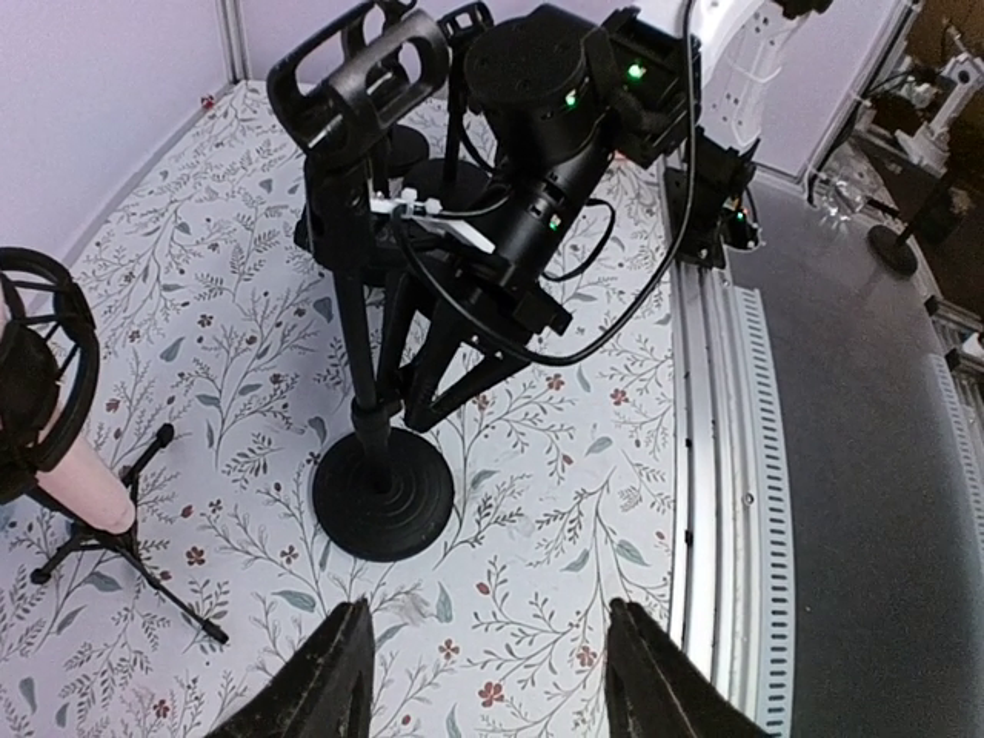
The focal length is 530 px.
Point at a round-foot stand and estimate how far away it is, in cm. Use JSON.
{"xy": [380, 526], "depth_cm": 37.4}
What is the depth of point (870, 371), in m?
0.552
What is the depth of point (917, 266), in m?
0.703
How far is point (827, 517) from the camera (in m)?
0.434
